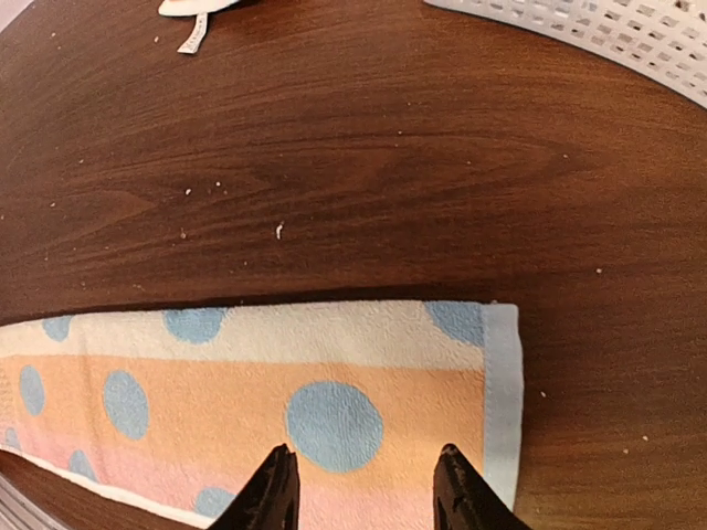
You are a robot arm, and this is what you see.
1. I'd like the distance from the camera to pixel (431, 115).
170 mm
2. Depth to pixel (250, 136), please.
193 mm
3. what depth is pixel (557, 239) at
150 mm
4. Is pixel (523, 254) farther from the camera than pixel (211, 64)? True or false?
false
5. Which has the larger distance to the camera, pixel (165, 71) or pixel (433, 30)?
pixel (165, 71)
